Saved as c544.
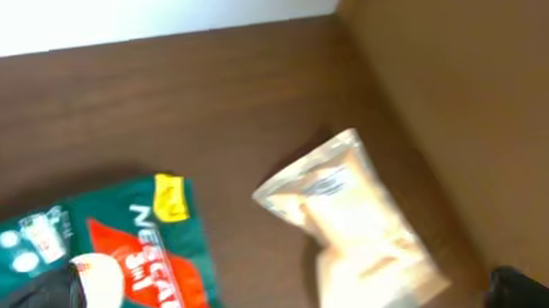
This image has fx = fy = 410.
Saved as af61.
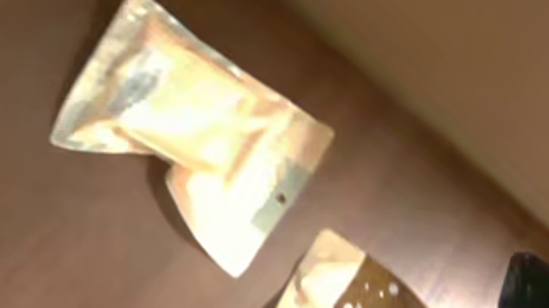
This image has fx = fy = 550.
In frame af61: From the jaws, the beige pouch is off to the left as seen in the photo.
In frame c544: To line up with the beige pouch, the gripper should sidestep right.
